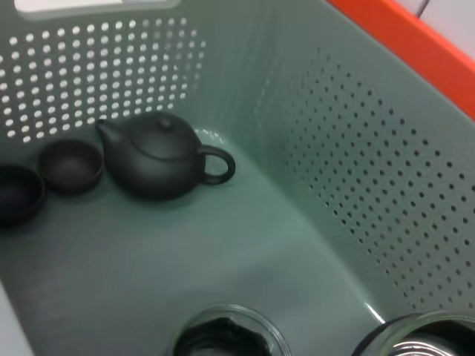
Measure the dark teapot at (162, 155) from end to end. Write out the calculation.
Actual span ≈ 8.8 cm
Opposite edges: (106, 164), (214, 147)
Apparent span = √((214 − 106)² + (164 − 147)²) = 109 px
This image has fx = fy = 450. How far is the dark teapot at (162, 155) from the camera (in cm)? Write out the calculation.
Distance from the camera = focal length × actual span / apparent span = 450 × 8.8 / 109 = 36.3 cm
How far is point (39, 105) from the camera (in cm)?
32.5
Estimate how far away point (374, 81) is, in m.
0.309
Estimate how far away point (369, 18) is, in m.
0.299
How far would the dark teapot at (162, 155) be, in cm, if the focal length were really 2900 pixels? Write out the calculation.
Distance from the camera = focal length × actual span / apparent span = 2900 × 8.8 / 109 = 234.1 cm
